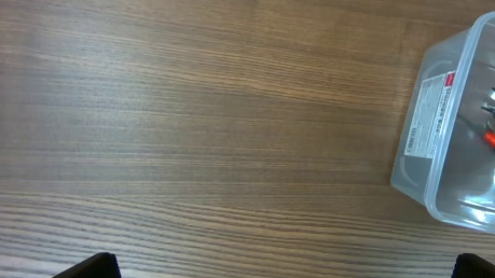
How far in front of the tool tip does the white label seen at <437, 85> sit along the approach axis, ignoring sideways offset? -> 248 mm.
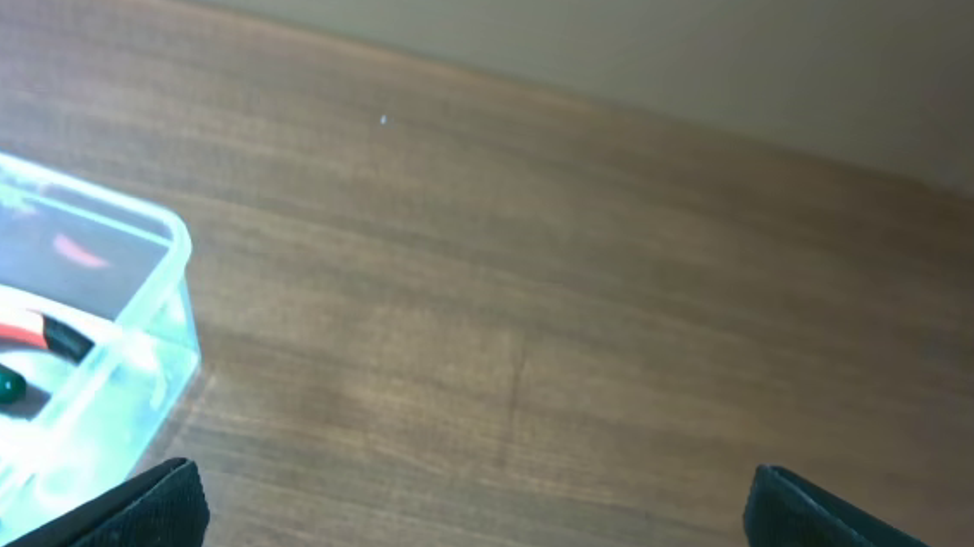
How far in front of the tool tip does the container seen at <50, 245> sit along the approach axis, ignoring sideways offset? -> 175 mm.
